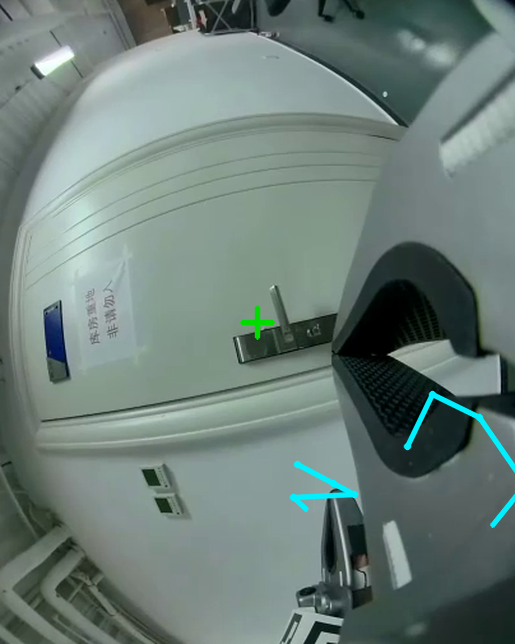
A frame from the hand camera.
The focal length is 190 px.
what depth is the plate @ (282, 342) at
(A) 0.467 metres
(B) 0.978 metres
A
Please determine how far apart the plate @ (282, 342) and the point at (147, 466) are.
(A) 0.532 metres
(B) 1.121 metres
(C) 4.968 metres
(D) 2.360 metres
A
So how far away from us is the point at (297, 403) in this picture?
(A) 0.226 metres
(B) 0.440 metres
B
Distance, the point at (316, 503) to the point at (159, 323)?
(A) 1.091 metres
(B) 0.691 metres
B
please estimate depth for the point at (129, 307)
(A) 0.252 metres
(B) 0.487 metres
B
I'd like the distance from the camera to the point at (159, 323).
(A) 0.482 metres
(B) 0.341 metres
A
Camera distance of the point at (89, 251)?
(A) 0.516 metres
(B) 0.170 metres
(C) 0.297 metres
A
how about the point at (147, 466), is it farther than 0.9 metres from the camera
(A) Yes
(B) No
B
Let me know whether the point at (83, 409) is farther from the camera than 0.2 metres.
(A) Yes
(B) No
A
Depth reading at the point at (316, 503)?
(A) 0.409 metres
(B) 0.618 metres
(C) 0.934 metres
A
